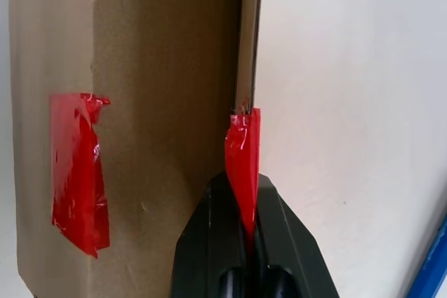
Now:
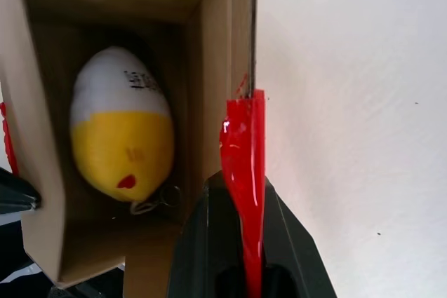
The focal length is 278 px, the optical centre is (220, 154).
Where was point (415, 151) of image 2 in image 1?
[331, 234]
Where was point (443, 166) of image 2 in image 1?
[349, 249]
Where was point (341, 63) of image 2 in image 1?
[288, 145]
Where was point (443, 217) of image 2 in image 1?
[341, 290]
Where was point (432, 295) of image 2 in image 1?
out of view
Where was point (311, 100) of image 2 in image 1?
hidden
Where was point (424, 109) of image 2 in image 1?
[344, 200]
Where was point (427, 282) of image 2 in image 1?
out of view
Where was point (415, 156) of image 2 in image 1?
[331, 238]
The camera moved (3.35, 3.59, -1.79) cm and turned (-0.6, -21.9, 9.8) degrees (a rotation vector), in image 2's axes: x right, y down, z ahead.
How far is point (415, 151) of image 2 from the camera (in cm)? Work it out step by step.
Same point in image 1: (331, 234)
Lens distortion: small
Corrected for the turn = (331, 234) rotated by (0.6, 21.9, -9.8) degrees = (502, 217)
Shift in x = 502 - 415 = 87 px
Pixels from centre = 502 - 220 = 282 px
Depth = (focal length × move right - pixels from centre × move ahead) / shift = (278 × 3.35 - 282 × (-1.79)) / 87 = (931.3 - (-504.78)) / 87 = 1436.08 / 87 = 16.5 cm
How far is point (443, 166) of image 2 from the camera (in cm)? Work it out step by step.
Same point in image 1: (349, 249)
Lens distortion: small
Corrected for the turn = (349, 249) rotated by (0.6, 21.9, -9.8) degrees = (537, 235)
Shift in x = 537 - 443 = 94 px
Pixels from centre = 537 - 220 = 317 px
Depth = (focal length × move right - pixels from centre × move ahead) / shift = (278 × 3.35 - 317 × (-1.79)) / 94 = (931.3 - (-567.43)) / 94 = 1498.73 / 94 = 15.9 cm
